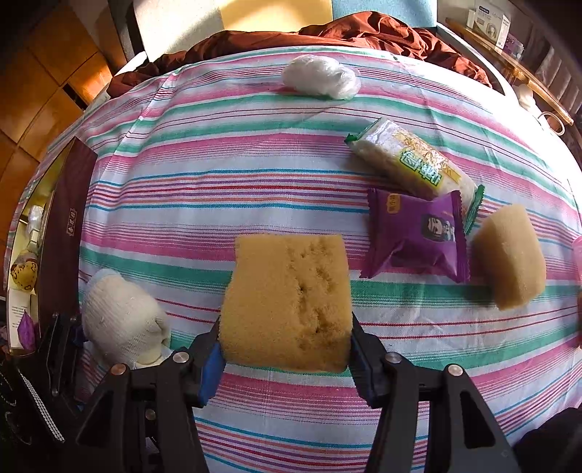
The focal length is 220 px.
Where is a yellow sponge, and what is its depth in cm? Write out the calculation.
Pixel: (287, 302)
Endpoints: (223, 300), (351, 304)
Size in pixels = √((351 − 223)² + (304 − 300)²) = 128 px
True size ≈ 5.9 cm
Distance = focal length × true size / size in pixels = 220 × 5.9 / 128 = 10.1 cm
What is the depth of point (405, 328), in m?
0.114
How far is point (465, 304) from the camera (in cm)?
11.1
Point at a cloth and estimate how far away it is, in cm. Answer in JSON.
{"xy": [218, 164], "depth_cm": 16.4}
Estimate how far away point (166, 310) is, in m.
0.134
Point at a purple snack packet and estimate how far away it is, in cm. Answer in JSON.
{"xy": [414, 239], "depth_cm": 10.1}
